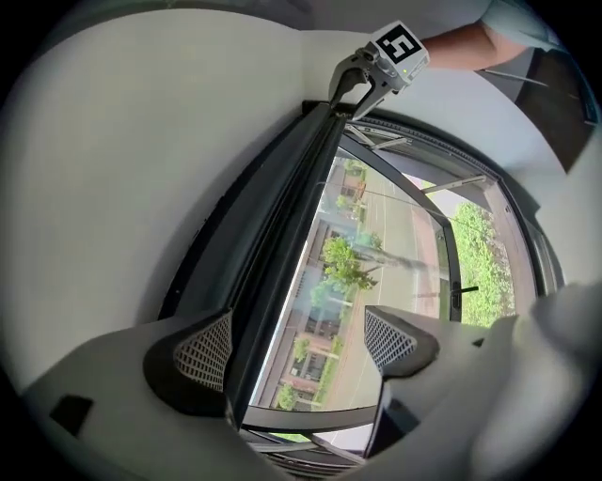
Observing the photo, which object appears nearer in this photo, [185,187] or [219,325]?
[219,325]

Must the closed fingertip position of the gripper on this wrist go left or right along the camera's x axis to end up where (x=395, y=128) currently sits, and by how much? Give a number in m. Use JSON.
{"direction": "right", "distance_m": 0.304}

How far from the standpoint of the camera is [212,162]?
199mm

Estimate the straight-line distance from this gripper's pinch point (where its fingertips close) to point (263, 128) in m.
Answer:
0.395

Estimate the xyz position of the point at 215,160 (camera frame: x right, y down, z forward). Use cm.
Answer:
(-14.9, -14.0, 20.5)

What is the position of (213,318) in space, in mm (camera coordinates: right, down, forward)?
(-62, 54, 82)

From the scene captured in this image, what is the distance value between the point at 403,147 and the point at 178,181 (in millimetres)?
649

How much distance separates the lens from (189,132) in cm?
13.9

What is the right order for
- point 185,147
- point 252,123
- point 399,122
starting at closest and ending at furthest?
point 185,147 → point 252,123 → point 399,122

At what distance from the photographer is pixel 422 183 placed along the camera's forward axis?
1.599 ft

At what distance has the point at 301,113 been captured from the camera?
43.3cm

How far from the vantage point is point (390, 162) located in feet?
1.574

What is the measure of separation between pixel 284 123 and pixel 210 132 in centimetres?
29.2

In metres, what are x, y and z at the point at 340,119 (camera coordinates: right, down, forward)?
(0.123, -0.393, 0.369)

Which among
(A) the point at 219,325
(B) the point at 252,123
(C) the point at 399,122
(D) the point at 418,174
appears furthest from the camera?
(D) the point at 418,174

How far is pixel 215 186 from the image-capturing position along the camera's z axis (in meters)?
0.224

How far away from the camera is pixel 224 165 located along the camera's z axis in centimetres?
22.7

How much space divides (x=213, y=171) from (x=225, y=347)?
0.834 ft

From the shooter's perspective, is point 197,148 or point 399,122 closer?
point 197,148

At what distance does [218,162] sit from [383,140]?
0.528m

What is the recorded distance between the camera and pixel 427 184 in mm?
483

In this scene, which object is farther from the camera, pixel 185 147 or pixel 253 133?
pixel 253 133

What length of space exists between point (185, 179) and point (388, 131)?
1.908ft

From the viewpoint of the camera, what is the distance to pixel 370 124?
0.372 meters

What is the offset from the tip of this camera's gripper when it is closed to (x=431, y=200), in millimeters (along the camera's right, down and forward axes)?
(603, -244, 412)

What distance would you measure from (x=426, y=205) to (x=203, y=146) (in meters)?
0.809

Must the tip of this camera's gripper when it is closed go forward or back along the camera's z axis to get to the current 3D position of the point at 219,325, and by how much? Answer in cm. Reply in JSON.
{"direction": "back", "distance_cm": 2.5}
